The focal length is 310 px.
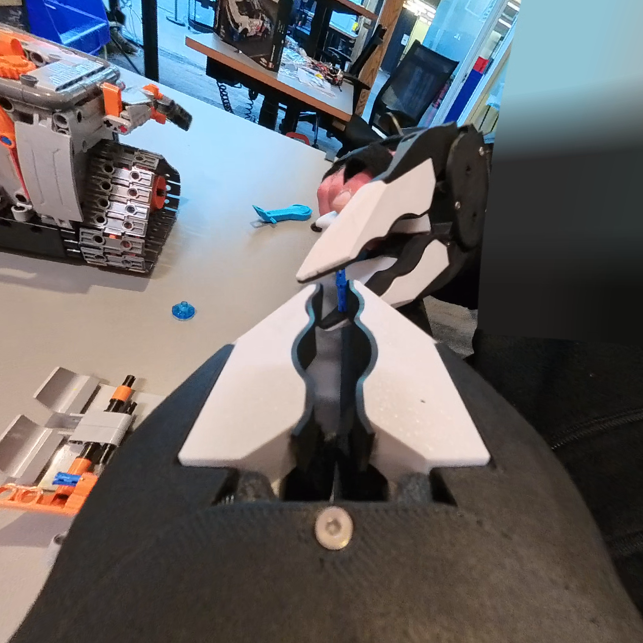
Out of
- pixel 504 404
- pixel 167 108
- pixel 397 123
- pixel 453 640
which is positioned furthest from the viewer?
pixel 397 123

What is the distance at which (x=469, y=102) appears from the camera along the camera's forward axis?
3.854 m

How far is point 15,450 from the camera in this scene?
0.147 meters

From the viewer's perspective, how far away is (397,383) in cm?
8.0

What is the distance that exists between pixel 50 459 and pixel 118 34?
3772mm

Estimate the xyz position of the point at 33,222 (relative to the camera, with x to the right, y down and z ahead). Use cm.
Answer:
(-18.6, -6.5, 20.8)

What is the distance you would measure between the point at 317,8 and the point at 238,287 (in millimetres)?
2758

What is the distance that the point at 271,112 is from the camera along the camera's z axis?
147.4 centimetres

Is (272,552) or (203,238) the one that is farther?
(203,238)

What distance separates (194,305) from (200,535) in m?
0.223

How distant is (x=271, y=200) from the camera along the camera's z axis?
1.340ft

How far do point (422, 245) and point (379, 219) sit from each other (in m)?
0.042

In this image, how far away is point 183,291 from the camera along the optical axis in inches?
10.13

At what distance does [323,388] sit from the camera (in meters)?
0.239

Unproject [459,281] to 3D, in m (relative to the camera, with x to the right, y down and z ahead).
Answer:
(0.158, -0.046, 0.339)

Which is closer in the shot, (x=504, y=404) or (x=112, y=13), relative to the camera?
(x=504, y=404)

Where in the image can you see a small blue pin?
(341,293)

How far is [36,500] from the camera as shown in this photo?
12.7 centimetres

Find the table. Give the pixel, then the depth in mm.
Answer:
[91,326], 212 mm
